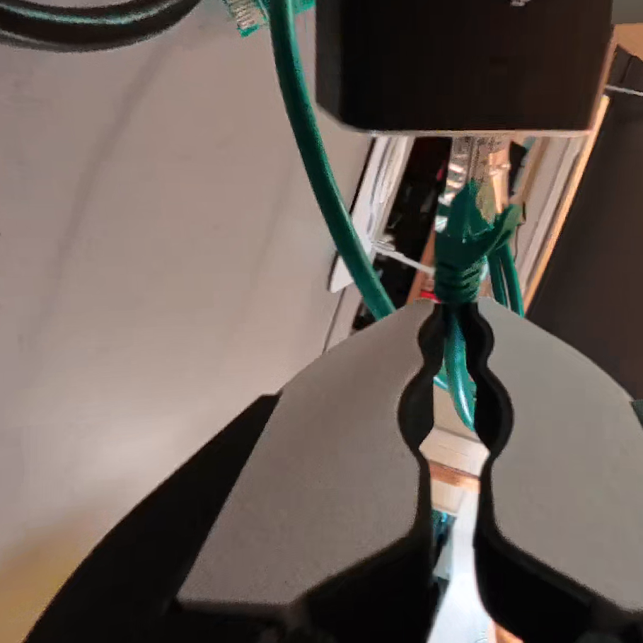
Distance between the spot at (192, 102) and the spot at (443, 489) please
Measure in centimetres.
393.4
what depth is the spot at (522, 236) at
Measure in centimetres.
40.8
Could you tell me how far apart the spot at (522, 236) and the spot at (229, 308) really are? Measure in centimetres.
24.6
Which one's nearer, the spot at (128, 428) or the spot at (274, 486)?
spot at (274, 486)
